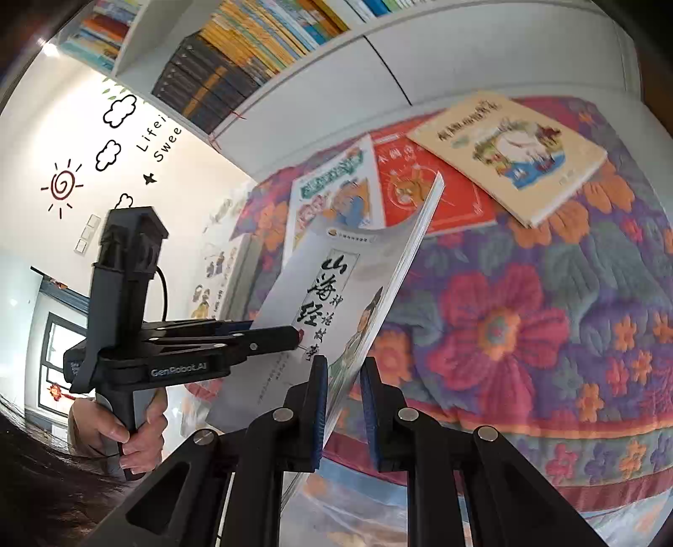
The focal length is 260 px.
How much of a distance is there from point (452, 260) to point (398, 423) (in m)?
0.192

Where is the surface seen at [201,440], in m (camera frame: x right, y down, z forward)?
(-0.044, 0.045, 0.064)

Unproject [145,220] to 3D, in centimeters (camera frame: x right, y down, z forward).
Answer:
(-12.4, -5.0, 12.6)

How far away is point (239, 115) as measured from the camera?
464 millimetres

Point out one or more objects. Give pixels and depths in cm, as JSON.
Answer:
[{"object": "book", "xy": [337, 295], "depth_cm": 21.7}, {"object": "white bookshelf", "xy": [315, 78], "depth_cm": 36.7}, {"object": "flowered cloth", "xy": [547, 320], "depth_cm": 15.7}]

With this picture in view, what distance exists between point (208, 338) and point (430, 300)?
0.185 metres

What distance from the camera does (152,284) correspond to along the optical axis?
1.336 m

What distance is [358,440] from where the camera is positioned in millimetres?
216

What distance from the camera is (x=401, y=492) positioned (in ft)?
0.567

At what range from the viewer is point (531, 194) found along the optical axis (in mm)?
188

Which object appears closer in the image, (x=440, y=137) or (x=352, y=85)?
(x=440, y=137)

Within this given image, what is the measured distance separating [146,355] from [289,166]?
1.825ft

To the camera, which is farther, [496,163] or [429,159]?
[429,159]

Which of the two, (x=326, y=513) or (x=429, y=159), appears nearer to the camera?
(x=326, y=513)

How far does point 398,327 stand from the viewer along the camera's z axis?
23.6 cm

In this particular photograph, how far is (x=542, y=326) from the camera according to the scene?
0.520ft

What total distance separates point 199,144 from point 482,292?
2.120m

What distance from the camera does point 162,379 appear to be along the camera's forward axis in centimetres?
11.3
